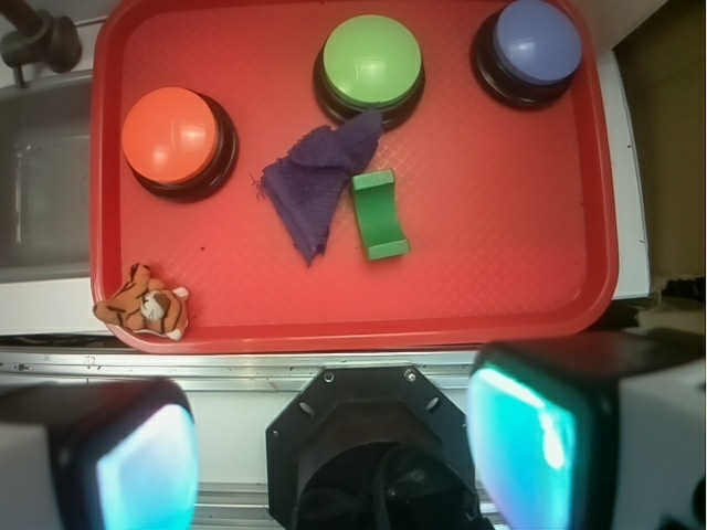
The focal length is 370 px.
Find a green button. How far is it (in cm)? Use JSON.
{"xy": [373, 61], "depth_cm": 25.0}
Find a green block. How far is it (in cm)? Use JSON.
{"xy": [380, 213], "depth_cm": 27.2}
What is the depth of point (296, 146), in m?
0.264
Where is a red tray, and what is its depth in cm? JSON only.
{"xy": [508, 276], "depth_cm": 28.4}
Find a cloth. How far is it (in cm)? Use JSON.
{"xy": [315, 182], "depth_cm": 26.7}
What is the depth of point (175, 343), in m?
0.270
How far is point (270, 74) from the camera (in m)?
0.286
